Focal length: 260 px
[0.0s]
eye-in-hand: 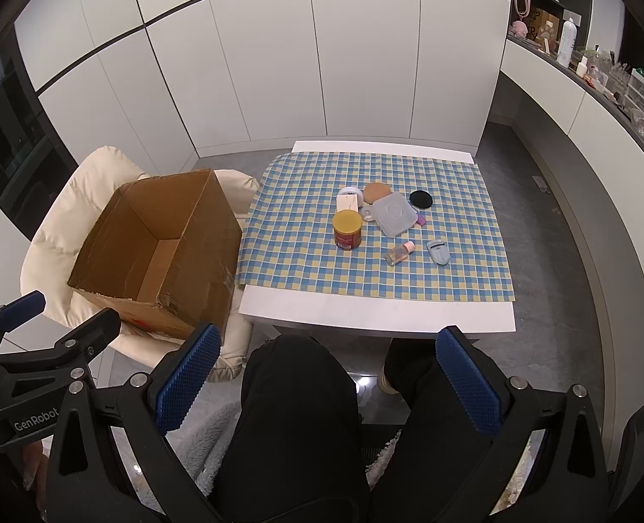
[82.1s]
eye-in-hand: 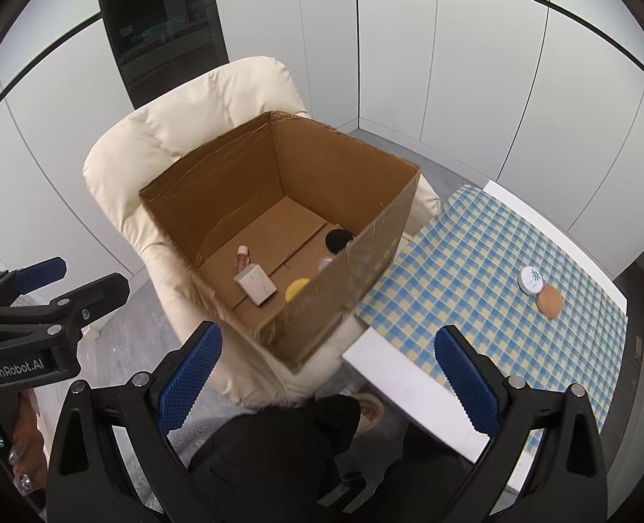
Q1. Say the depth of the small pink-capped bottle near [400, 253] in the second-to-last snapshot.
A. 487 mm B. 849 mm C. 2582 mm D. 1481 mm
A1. A

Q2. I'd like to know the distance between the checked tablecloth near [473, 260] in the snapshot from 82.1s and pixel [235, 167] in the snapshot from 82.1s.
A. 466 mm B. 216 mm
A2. A

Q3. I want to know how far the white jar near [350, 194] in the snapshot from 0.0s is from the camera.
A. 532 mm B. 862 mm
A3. A

